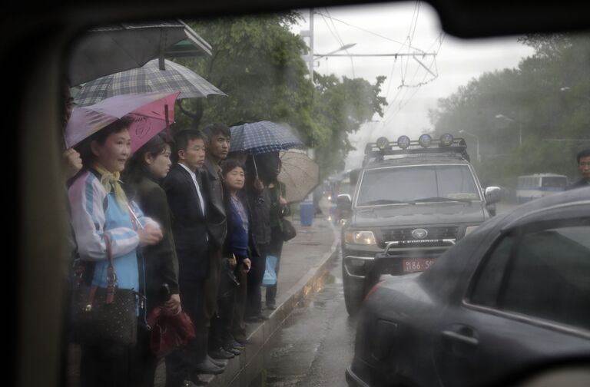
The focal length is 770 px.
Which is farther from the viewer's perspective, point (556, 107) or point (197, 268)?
point (556, 107)

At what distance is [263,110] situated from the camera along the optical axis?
1330 cm

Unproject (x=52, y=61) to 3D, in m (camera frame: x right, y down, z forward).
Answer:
(-1.03, -0.56, 3.25)

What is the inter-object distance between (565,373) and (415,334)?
36.6 inches

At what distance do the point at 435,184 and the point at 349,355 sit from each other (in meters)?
2.71

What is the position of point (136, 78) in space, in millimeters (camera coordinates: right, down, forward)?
(-1493, -1081, 7215)

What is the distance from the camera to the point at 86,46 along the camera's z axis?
5047 millimetres

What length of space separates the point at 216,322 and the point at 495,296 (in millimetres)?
3866

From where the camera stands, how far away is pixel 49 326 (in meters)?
3.18

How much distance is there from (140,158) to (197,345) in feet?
4.83

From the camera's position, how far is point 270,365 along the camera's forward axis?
705cm

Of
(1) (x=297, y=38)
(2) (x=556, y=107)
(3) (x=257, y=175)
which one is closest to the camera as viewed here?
(3) (x=257, y=175)

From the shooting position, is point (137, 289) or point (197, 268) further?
point (197, 268)

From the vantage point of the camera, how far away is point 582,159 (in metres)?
5.99

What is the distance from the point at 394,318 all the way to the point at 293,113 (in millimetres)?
11139

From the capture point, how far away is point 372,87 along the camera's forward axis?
22.5 meters

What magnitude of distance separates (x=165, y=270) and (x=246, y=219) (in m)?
2.32

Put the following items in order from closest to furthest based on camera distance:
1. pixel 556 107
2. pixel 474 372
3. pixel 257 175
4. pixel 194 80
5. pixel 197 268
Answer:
pixel 474 372
pixel 197 268
pixel 194 80
pixel 257 175
pixel 556 107

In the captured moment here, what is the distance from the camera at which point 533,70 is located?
34.2 metres

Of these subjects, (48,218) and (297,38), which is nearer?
(48,218)

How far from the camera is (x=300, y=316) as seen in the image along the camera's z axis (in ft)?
31.7

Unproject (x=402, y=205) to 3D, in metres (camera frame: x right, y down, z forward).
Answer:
(1.23, 0.14, 8.73)

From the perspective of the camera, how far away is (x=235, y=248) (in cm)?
680
